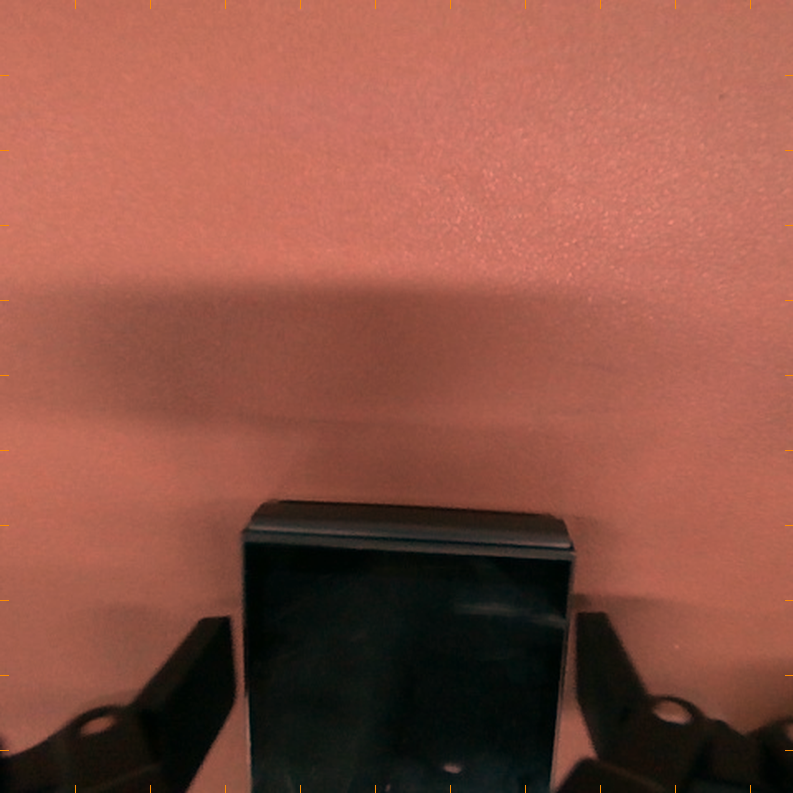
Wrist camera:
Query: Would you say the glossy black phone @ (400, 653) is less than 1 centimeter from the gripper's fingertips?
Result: no
